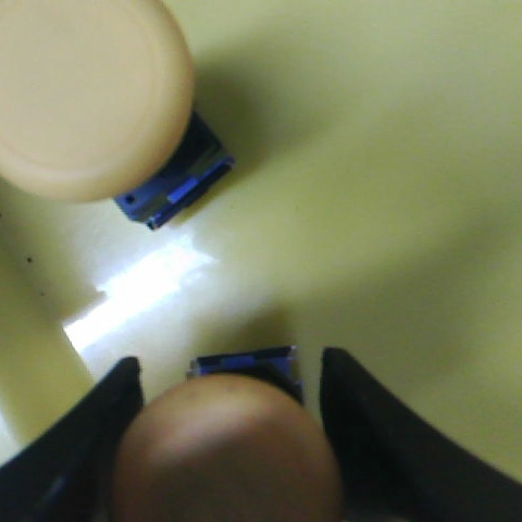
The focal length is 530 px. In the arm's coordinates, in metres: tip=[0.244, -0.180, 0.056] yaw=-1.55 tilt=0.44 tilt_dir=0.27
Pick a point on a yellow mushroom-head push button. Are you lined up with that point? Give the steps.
Yellow mushroom-head push button: pixel (75, 91)
Going straight down, the gripper lands at: (238, 394)
Offset right in the picture ≈ -0.023 m
Offset up in the picture ≈ 0.058 m
Picture right, in the arm's axes = (cos(yaw), sin(yaw)) = (cos(-1.55), sin(-1.55)) = (0.021, -1.000)
Picture up, in the arm's axes = (-sin(yaw), cos(yaw)) = (1.000, 0.021)
Move = offset right × picture right + offset up × picture up = -0.023 × (0.021, -1.000) + 0.058 × (1.000, 0.021) = (0.058, 0.024) m
New position = tip + move = (0.244, -0.180) + (0.058, 0.024) = (0.302, -0.156) m
Length of the move = √(0.058² + 0.024²) = 0.063 m
Lined up (within 0.02 m)? 0.063 ≥ 0.02, so no
